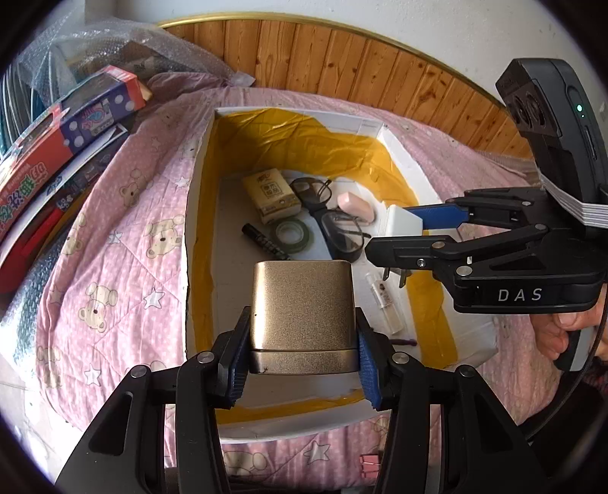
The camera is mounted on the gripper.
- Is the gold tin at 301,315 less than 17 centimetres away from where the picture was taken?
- yes
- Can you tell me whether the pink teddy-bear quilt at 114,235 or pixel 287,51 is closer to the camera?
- It's the pink teddy-bear quilt at 114,235.
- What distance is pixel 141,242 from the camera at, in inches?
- I'd say 10 inches.
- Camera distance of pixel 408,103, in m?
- Roughly 0.54 metres.
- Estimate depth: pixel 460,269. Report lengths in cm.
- 8 centimetres.
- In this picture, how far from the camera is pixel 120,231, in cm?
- Its depth is about 25 centimetres.
